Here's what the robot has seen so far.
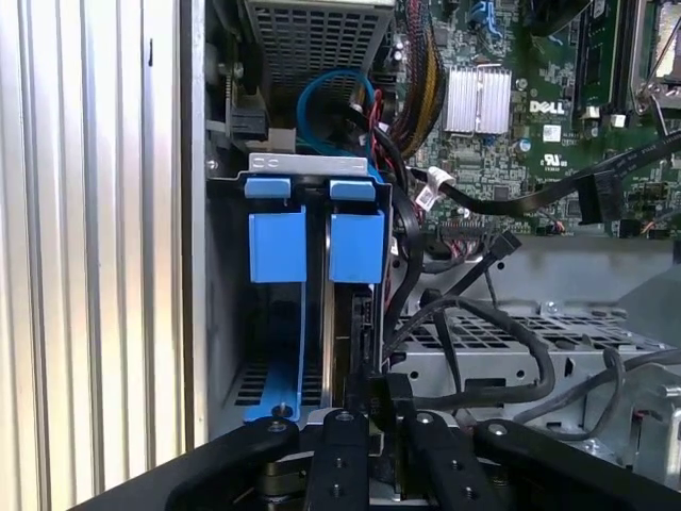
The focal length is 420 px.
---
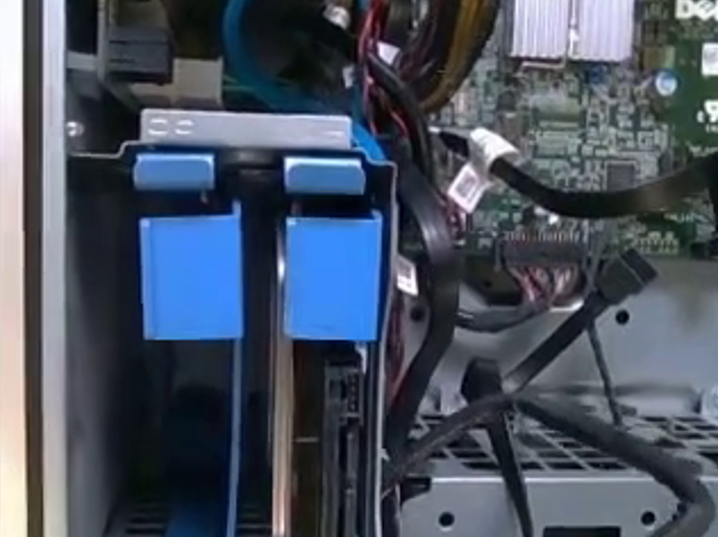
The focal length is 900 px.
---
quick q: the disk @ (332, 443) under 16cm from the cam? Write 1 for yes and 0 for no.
0
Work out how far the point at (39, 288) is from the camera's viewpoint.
17.2cm
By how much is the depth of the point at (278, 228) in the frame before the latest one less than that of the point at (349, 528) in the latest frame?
4.4cm
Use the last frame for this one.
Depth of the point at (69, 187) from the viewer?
17.6cm
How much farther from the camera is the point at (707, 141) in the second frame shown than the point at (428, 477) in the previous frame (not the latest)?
25.6cm
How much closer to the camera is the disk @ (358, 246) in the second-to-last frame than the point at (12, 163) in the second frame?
16.8cm
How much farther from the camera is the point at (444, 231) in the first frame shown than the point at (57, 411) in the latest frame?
12.4cm
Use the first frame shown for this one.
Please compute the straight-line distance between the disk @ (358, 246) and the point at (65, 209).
24.4cm
